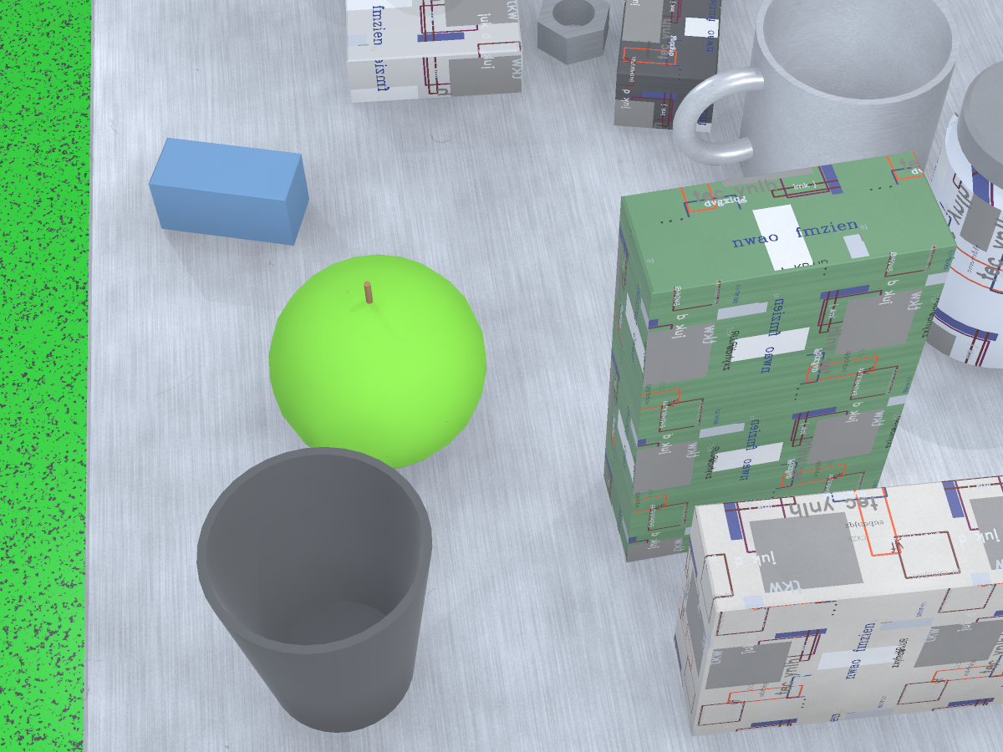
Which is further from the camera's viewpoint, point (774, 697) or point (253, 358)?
point (253, 358)

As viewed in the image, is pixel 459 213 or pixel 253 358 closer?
pixel 253 358

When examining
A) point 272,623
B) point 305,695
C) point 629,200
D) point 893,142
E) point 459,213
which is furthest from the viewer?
point 459,213

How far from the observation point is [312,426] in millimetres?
595

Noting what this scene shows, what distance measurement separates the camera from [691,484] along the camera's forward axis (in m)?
0.571

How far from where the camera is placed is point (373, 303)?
588mm

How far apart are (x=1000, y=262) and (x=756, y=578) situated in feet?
0.609

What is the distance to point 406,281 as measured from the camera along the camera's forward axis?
1.959 feet

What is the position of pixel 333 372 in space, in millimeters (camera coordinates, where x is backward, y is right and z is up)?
(-582, -61, 1)

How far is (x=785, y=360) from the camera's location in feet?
1.698

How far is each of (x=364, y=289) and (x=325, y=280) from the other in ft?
0.085

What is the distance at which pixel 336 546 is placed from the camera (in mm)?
574

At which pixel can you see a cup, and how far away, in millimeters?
[321, 581], 588 millimeters

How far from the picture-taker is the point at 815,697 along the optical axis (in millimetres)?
552

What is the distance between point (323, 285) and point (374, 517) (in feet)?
0.318

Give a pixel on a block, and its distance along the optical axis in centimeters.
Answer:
(230, 190), 68.4 centimeters

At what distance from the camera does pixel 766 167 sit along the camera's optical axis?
2.299ft

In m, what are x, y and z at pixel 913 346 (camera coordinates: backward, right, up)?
(-0.525, 0.136, 0.010)

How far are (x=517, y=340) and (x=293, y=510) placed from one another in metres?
0.155
